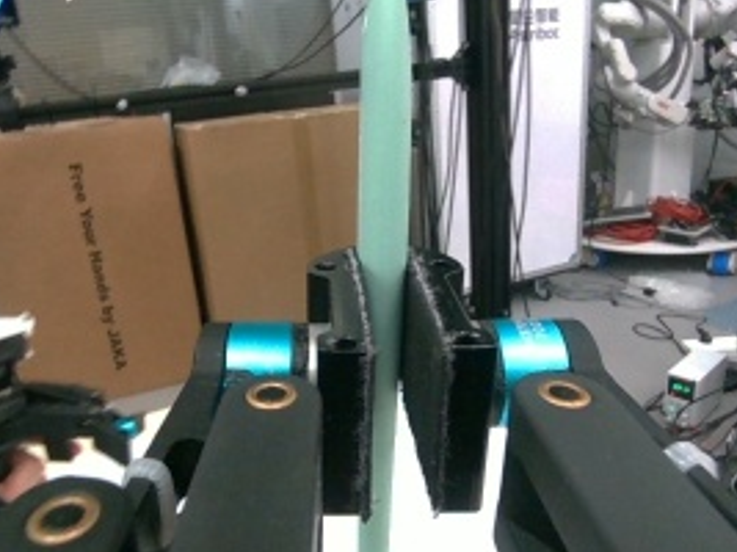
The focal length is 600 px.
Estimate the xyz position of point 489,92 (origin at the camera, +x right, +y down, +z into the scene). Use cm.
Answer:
(28.6, -43.9, 146.1)

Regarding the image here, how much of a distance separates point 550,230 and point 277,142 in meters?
1.245

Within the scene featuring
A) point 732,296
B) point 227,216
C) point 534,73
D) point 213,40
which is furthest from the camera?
point 213,40

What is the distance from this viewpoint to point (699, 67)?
2.896 m

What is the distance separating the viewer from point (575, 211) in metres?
2.600

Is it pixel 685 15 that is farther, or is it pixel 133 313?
pixel 685 15

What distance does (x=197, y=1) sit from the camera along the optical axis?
2648 mm

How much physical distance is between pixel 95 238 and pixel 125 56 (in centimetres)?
113.6

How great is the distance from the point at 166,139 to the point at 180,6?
1.094m

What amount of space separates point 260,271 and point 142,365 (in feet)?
1.732

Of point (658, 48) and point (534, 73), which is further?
point (658, 48)

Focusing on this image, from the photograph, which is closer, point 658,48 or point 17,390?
point 17,390

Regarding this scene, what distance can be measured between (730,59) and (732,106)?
9.06 inches

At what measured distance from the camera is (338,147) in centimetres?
204.2

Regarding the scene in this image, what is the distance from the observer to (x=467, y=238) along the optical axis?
1.658 metres

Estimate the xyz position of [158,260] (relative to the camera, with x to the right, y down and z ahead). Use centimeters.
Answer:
(-70.3, -5.1, 195.1)

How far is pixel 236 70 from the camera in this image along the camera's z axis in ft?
9.173

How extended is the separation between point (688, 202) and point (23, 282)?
2.765 metres

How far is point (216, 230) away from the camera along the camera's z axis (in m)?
1.936

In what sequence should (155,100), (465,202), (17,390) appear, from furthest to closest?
(465,202) > (155,100) > (17,390)

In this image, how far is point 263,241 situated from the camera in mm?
2010

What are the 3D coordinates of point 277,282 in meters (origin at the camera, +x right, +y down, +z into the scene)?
(-0.321, 0.024, 2.071)

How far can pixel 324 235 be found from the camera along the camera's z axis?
6.894ft
